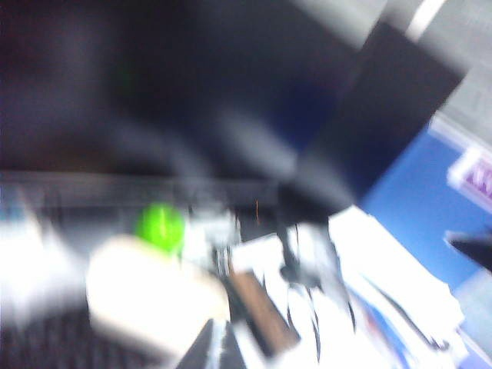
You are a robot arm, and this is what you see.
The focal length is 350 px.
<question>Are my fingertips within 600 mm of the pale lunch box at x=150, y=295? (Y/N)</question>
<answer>Y</answer>
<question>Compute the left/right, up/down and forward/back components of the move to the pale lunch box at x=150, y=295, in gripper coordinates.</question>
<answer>left: 117 mm / down: 243 mm / forward: 241 mm</answer>
